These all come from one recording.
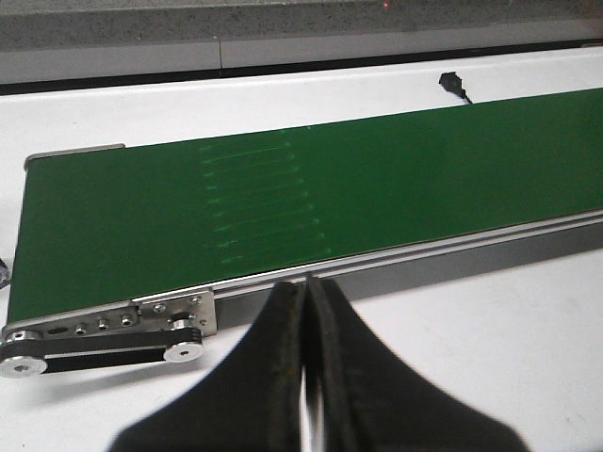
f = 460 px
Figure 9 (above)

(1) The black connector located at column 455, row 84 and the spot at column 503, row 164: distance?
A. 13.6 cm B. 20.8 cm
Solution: B
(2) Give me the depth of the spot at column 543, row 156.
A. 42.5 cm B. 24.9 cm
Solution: A
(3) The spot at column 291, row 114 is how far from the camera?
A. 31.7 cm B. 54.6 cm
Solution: B
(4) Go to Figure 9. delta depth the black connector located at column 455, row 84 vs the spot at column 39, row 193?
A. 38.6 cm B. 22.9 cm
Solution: B
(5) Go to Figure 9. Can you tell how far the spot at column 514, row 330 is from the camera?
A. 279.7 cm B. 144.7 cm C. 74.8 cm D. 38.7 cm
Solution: D
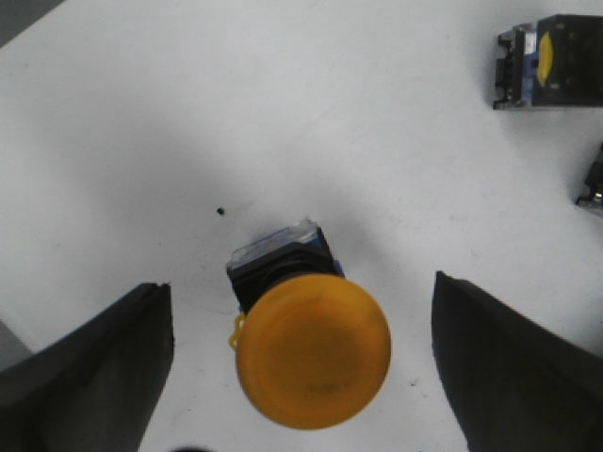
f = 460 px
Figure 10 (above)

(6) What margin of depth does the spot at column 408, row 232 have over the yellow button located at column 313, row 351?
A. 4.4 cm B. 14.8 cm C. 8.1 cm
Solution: C
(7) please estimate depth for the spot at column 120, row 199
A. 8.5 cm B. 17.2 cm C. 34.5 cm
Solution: B
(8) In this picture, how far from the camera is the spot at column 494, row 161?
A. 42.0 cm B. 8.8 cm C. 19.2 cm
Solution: C
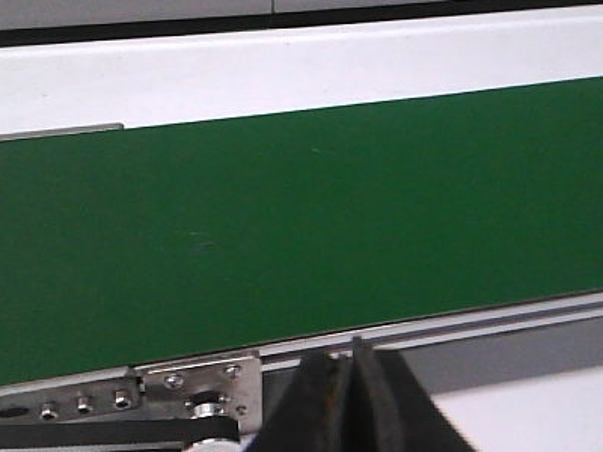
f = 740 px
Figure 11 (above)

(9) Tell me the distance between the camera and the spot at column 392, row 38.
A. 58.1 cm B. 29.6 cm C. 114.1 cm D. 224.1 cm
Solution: A
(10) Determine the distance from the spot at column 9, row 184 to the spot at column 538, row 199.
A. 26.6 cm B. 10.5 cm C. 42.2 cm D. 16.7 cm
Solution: A
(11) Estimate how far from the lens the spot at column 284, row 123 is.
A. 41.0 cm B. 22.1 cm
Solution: A
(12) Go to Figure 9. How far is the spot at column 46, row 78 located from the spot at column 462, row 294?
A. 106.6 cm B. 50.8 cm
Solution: B
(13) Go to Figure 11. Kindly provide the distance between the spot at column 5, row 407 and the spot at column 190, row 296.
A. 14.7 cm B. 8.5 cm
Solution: B
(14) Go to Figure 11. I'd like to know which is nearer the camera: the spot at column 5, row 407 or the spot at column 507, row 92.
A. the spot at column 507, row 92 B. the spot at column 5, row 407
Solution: B
